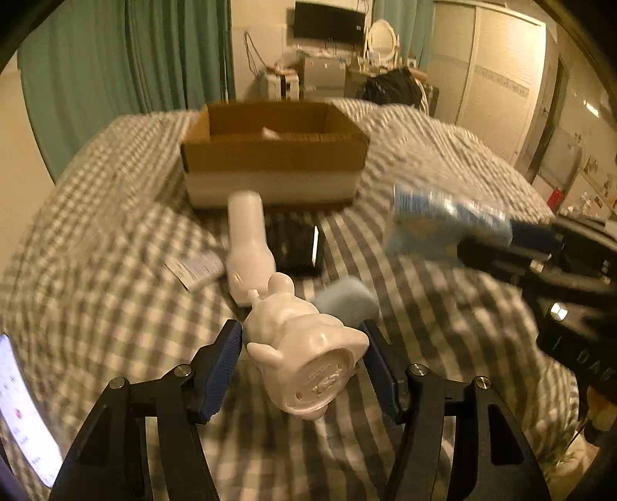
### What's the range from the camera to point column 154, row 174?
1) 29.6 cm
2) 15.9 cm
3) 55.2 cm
1

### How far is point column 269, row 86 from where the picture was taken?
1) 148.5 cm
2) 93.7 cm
1

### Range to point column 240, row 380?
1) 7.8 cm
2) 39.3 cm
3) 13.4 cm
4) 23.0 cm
3

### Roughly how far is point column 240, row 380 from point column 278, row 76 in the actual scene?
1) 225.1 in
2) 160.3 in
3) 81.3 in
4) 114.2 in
3

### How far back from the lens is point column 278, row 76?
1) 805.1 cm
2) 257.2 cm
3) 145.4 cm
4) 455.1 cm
3

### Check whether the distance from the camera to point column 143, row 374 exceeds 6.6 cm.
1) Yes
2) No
1

